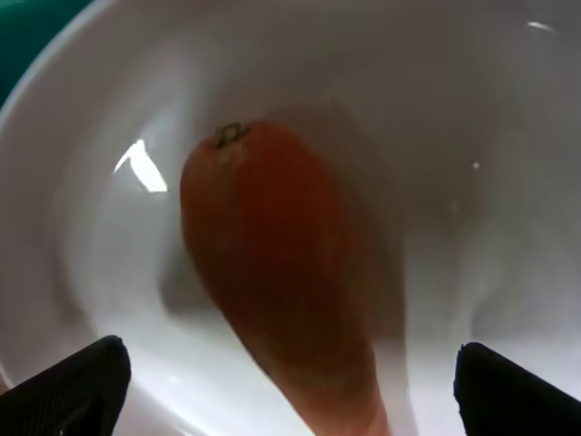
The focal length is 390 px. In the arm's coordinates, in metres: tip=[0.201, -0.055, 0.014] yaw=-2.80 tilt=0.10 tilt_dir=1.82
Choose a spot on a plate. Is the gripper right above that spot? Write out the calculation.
Plate: at (534, 182)
Where the gripper would land: (289, 349)
Error right in the picture: about 0.056 m
Error up in the picture: about 0.040 m
Picture right, in the arm's axes = (cos(yaw), sin(yaw)) = (cos(-2.80), sin(-2.80)) = (-0.942, -0.335)
Picture up, in the arm's axes = (-sin(yaw), cos(yaw)) = (0.335, -0.942)
Move = error right * picture right + error up * picture up = 0.056 * (-0.942, -0.335) + 0.040 * (0.335, -0.942) = (-0.039, -0.056) m
New position = tip + move = (0.201, -0.055) + (-0.039, -0.056) = (0.162, -0.111) m
Length of the move = sqrt((-0.039)^2 + (-0.056)^2) = 0.068 m
Lined up (within 0.02 m)? 0.068 >= 0.02, so no
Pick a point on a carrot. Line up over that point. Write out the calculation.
Carrot: at (281, 279)
Where the gripper would land: (289, 349)
Error right in the picture: about -0.002 m
Error up in the picture: about 0.021 m
Picture right, in the arm's axes = (cos(yaw), sin(yaw)) = (cos(-2.80), sin(-2.80)) = (-0.942, -0.335)
Picture up, in the arm's axes = (-sin(yaw), cos(yaw)) = (0.335, -0.942)
Move = error right * picture right + error up * picture up = -0.002 * (-0.942, -0.335) + 0.021 * (0.335, -0.942) = (0.009, -0.019) m
New position = tip + move = (0.201, -0.055) + (0.009, -0.019) = (0.210, -0.074) m
Length of the move = sqrt(0.009^2 + (-0.019)^2) = 0.021 m
Lined up already (within 0.02 m)? 0.021 >= 0.02, so no
